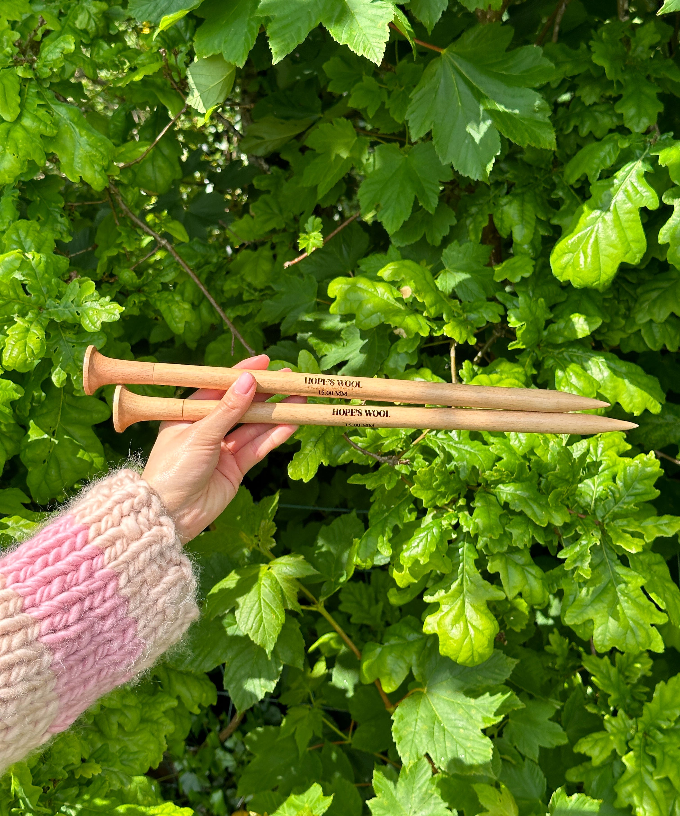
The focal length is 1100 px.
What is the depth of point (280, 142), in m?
1.01
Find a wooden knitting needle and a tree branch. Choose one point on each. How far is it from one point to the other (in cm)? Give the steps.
Wooden knitting needle: pixel (362, 418), depth ≈ 76.7 cm
Tree branch: pixel (182, 263), depth ≈ 90.2 cm
Offset across the image ≈ 19.2 cm
Depth offset = 90.2 - 76.7 = 13.5 cm
Straight-line distance = √(offset across the image² + depth offset²) = √(19.2² + 13.5²) = 23.5 cm
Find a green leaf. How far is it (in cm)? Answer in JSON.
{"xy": [481, 99], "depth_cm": 82.8}
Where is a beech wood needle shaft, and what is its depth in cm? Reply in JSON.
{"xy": [331, 387], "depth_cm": 76.9}
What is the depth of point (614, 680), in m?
0.89
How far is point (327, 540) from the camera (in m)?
0.96
